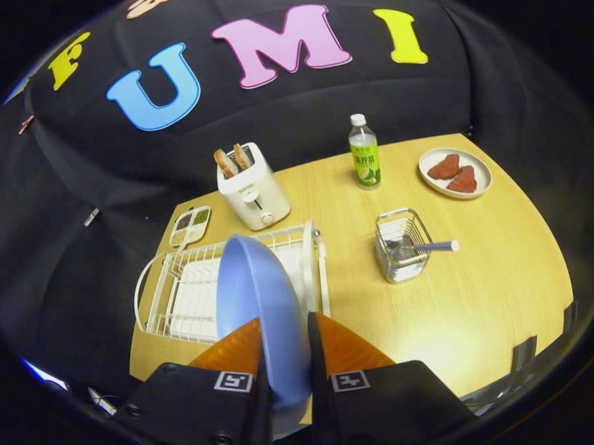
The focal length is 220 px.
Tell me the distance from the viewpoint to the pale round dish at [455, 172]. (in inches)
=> About 17.6 inches
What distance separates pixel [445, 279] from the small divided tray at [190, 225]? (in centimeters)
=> About 68.6 centimeters
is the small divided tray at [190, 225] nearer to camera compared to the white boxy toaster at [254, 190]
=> Nope
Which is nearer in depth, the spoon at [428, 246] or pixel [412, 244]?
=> The spoon at [428, 246]
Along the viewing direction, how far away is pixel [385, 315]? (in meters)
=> About 0.327 meters
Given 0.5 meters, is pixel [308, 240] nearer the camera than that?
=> Yep
